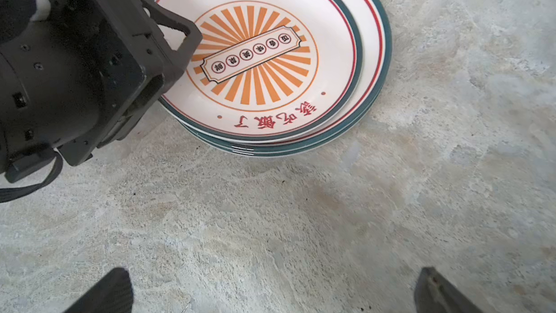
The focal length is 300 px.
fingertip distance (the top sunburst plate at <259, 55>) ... 198 mm.
